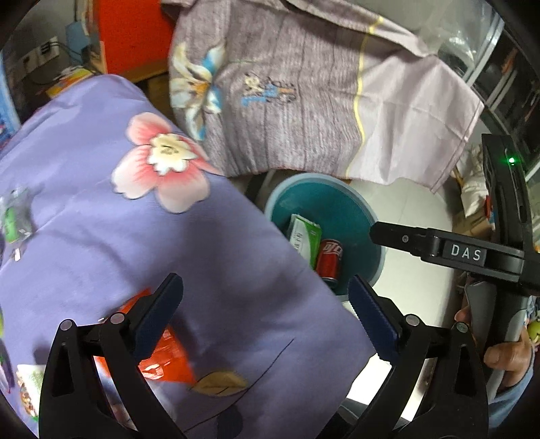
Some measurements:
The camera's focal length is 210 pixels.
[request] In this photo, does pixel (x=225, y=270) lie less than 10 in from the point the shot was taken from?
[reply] Yes.
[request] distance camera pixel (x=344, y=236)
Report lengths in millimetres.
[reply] About 427 mm.
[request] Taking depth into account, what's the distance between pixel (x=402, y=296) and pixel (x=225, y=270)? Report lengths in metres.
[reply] About 0.980 m.
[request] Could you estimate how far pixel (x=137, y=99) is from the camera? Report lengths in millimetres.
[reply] About 242 mm.
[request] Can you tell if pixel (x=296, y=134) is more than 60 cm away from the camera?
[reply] No.
